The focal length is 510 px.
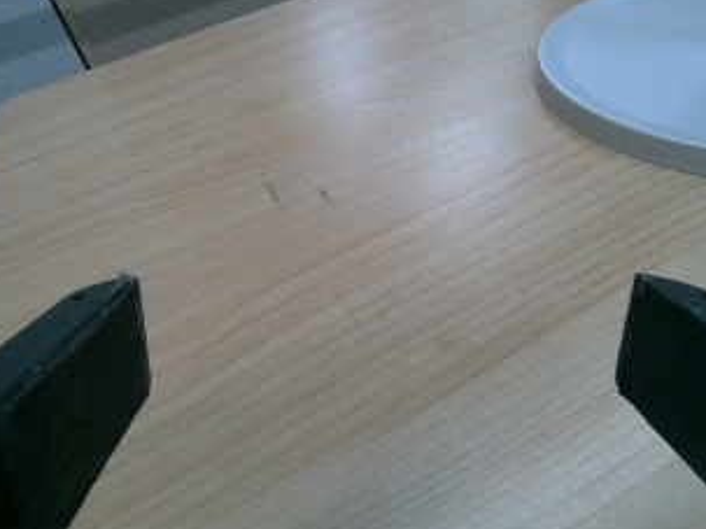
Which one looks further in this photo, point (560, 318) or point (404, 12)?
point (404, 12)

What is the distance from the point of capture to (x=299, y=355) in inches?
6.88

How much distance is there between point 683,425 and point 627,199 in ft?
0.467

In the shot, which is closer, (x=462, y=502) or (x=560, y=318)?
(x=462, y=502)

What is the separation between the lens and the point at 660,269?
178mm

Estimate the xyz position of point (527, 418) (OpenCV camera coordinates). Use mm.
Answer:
(50, 44, 147)

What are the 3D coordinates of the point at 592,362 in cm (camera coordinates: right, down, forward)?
(7.3, 3.0, 15.7)

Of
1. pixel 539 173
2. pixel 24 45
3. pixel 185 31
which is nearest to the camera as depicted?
pixel 539 173

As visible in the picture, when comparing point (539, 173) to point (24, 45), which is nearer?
point (539, 173)

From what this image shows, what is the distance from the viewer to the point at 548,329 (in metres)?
0.168

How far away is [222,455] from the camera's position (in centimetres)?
15.2

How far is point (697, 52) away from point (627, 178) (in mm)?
97

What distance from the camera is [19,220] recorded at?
0.874ft

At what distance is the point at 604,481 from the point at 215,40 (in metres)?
0.414

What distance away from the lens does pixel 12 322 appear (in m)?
0.208

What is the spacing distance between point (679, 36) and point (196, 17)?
127.8cm

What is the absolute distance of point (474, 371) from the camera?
16.0 cm

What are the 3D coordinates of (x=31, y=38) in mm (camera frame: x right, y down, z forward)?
(-734, -517, 1110)

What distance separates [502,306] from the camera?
17.7 centimetres

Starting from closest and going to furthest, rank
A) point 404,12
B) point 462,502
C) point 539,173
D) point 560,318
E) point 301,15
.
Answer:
point 462,502, point 560,318, point 539,173, point 404,12, point 301,15

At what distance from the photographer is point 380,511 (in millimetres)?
135

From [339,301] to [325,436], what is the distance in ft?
0.176
